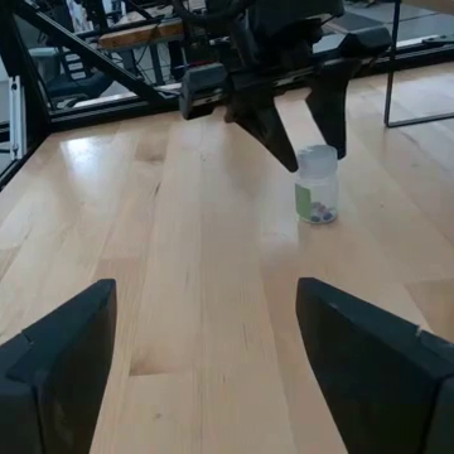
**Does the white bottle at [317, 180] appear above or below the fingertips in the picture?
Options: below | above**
above

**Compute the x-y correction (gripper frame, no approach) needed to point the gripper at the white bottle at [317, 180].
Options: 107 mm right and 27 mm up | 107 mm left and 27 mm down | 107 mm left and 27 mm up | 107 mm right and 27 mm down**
107 mm right and 27 mm down

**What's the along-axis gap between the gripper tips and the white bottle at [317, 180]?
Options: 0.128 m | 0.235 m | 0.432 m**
0.235 m

